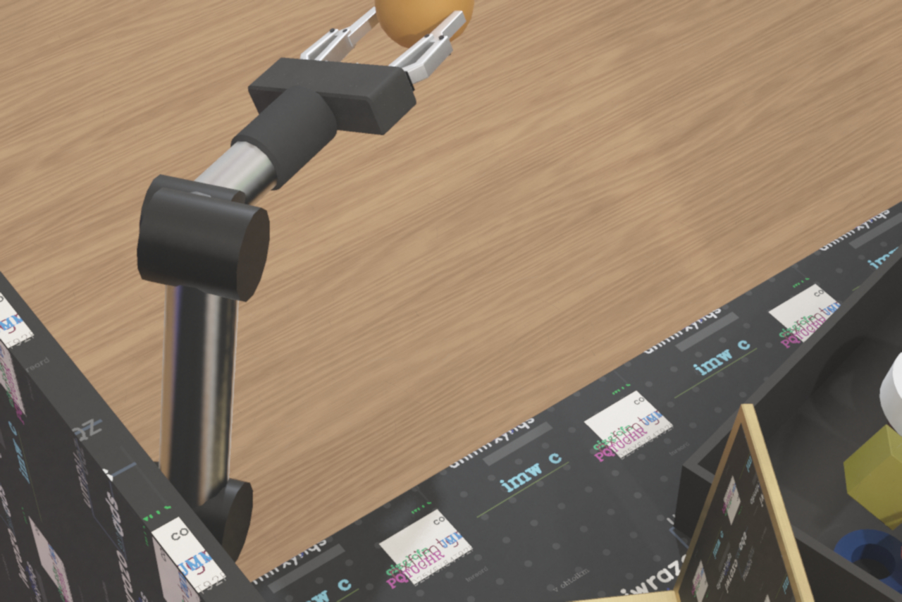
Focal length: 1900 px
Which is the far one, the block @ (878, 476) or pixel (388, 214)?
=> Pixel (388, 214) is the farther one.
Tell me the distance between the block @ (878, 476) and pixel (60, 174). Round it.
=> Close to 186 cm.
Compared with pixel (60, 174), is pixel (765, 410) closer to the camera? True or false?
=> true
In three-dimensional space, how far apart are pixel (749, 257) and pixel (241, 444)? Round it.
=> Around 81 cm.
